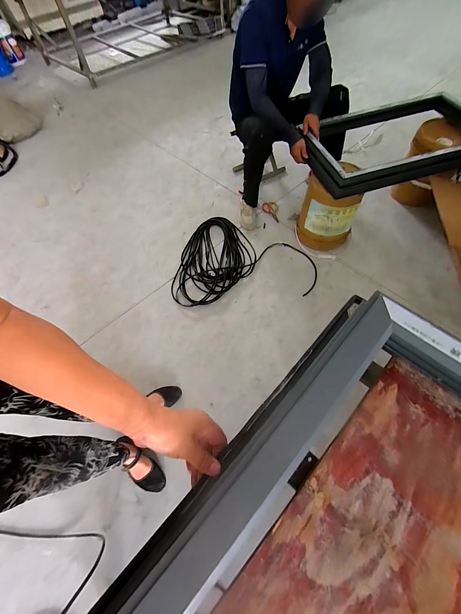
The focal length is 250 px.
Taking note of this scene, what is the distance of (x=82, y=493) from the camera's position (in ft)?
2.939

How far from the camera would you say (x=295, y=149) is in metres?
1.193

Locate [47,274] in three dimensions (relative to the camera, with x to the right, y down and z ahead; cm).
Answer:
(-118.3, -21.2, 159.9)

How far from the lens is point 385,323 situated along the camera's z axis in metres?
0.327

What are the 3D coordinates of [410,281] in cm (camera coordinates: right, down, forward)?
(88.6, -12.4, 122.0)

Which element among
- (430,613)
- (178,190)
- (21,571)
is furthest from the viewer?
(178,190)

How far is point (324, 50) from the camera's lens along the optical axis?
1209 millimetres

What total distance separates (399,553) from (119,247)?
1.658 m

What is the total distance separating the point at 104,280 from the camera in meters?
1.431

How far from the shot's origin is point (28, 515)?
0.901 m

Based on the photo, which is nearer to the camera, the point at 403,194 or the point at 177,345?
the point at 177,345

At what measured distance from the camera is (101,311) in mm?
1400

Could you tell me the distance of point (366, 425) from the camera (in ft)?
1.109

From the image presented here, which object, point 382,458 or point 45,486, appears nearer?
point 382,458

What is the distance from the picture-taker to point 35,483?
52.1 cm

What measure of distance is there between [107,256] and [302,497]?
5.000 feet

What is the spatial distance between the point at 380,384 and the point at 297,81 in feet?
5.195

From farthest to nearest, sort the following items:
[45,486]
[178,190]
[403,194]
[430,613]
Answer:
1. [178,190]
2. [403,194]
3. [45,486]
4. [430,613]

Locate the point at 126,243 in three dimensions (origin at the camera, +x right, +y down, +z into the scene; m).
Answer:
(-0.640, -0.390, 1.526)

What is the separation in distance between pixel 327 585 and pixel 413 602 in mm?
86

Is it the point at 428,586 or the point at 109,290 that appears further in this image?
the point at 109,290

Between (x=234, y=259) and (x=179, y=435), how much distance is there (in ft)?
3.924

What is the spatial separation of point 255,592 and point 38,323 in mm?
394
